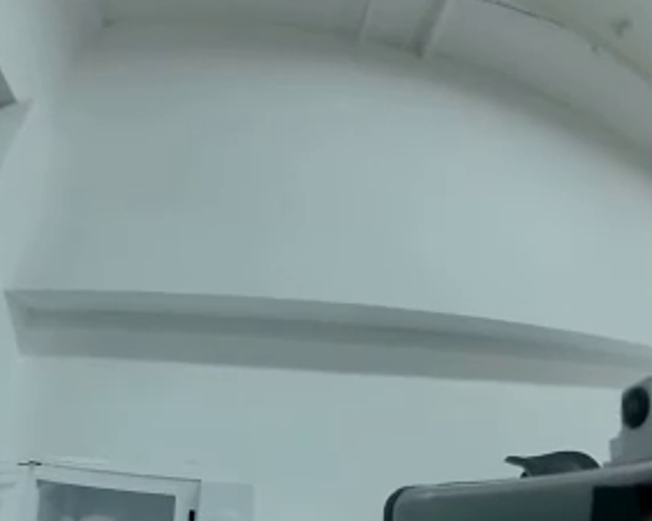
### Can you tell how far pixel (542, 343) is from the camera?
approximately 131.2cm

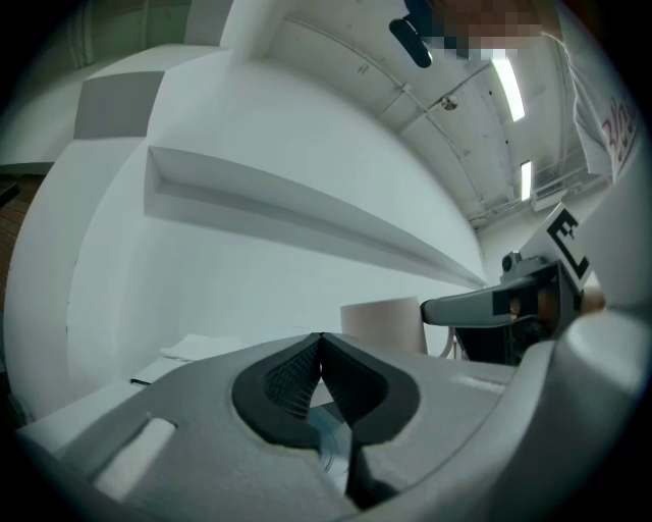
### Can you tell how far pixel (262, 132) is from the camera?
approximately 45.6cm

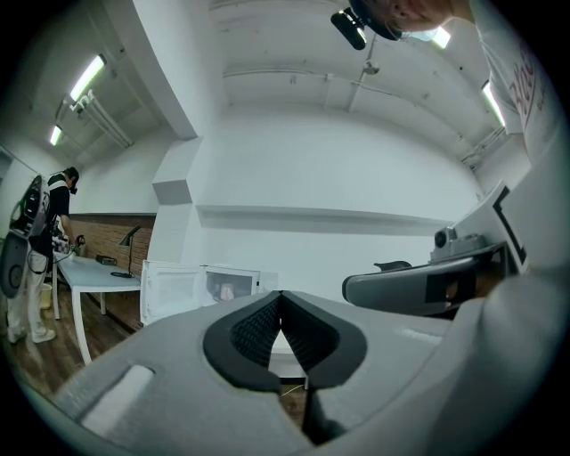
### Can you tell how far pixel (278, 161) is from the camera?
approximately 116.0cm

